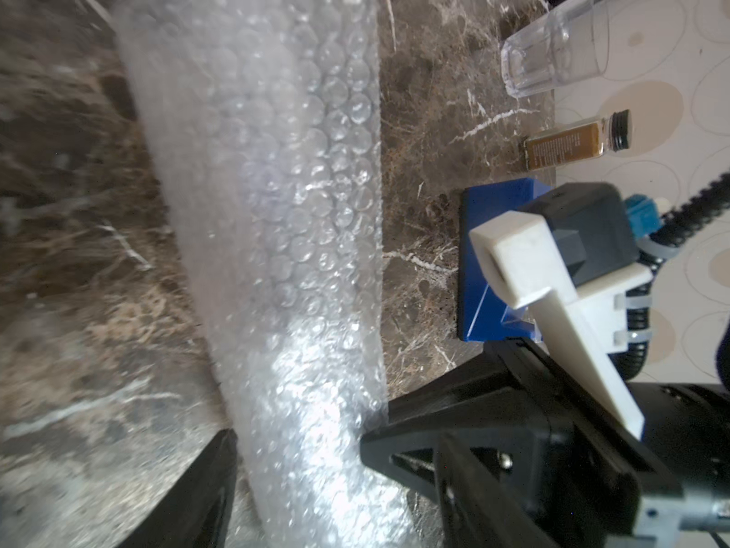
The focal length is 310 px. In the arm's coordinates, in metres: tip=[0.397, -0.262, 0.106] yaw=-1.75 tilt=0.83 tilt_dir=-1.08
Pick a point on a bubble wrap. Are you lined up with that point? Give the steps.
Bubble wrap: pixel (254, 76)
Going straight down, the gripper lands at: (222, 374)
Error right in the image ≈ -0.015 m, after correcting for the viewing angle (in raw pixels, the point is right of the landing spot)
Error up in the image ≈ 0.113 m
Image right, in the arm's axes = (cos(yaw), sin(yaw)) = (cos(-1.75), sin(-1.75)) = (-0.178, -0.984)
Image up, in the arm's axes = (-sin(yaw), cos(yaw)) = (0.984, -0.178)
Move = error right × image right + error up × image up = -0.015 × (-0.178, -0.984) + 0.113 × (0.984, -0.178) = (0.114, -0.005) m
Goal = tip + move = (0.397, -0.262) + (0.114, -0.005) = (0.511, -0.267) m
Distance to move = √(0.114² + (-0.005)²) = 0.114 m
Lined up (within 0.02 m)? 0.114 ≥ 0.02, so no
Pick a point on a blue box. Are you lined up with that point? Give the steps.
Blue box: pixel (488, 320)
Going straight down, the gripper lands at: (222, 374)
Error right in the image ≈ 0.253 m
Error up in the image ≈ 0.007 m
Image right, in the arm's axes = (cos(yaw), sin(yaw)) = (cos(-1.75), sin(-1.75)) = (-0.178, -0.984)
Image up, in the arm's axes = (-sin(yaw), cos(yaw)) = (0.984, -0.178)
Move = error right × image right + error up × image up = 0.253 × (-0.178, -0.984) + 0.007 × (0.984, -0.178) = (-0.038, -0.250) m
Goal = tip + move = (0.397, -0.262) + (-0.038, -0.250) = (0.359, -0.512) m
Distance to move = √((-0.038)² + (-0.250)²) = 0.253 m
Lined up (within 0.02 m)? 0.253 ≥ 0.02, so no
